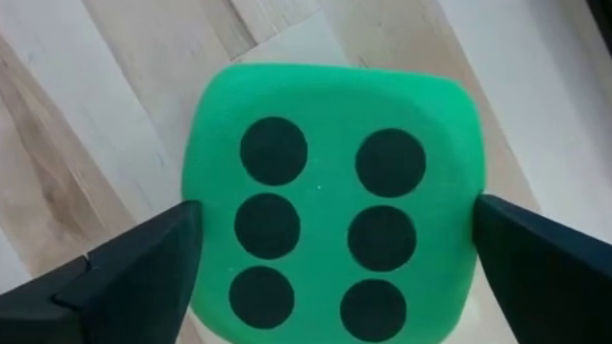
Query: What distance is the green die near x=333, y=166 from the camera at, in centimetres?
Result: ~10 cm.
